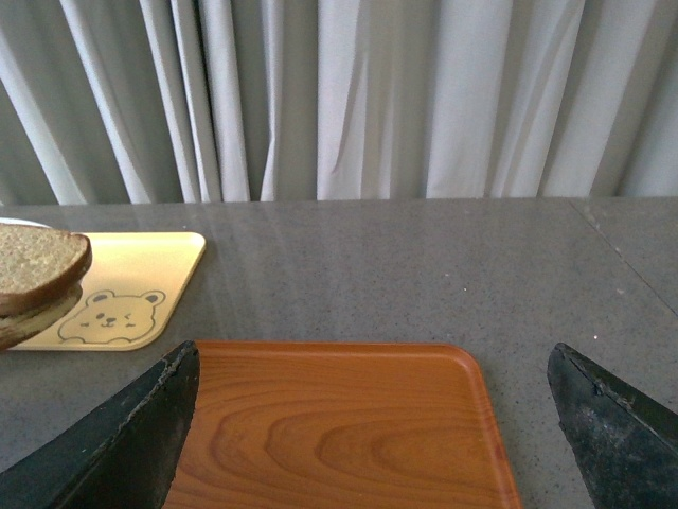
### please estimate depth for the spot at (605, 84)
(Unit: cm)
59.1

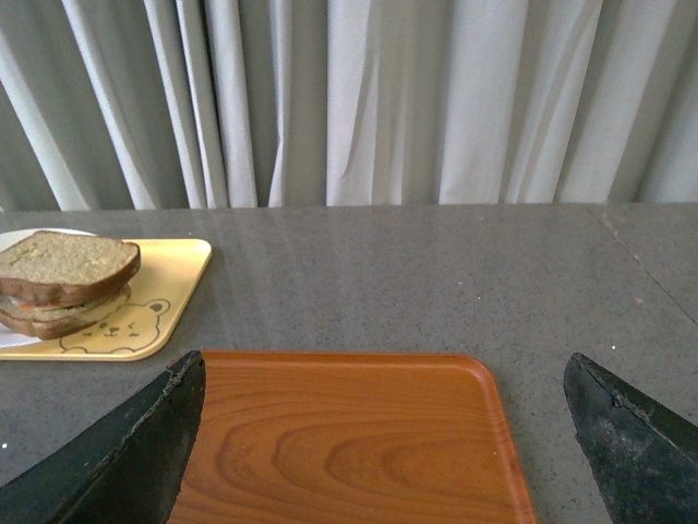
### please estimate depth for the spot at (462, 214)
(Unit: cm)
69.5

